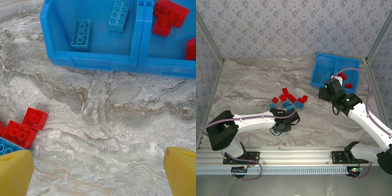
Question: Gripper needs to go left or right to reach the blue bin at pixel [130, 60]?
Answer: right

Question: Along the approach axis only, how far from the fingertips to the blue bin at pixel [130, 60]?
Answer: approx. 7.6 inches

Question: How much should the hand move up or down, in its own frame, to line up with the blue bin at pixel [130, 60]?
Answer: up: 0.2 inches

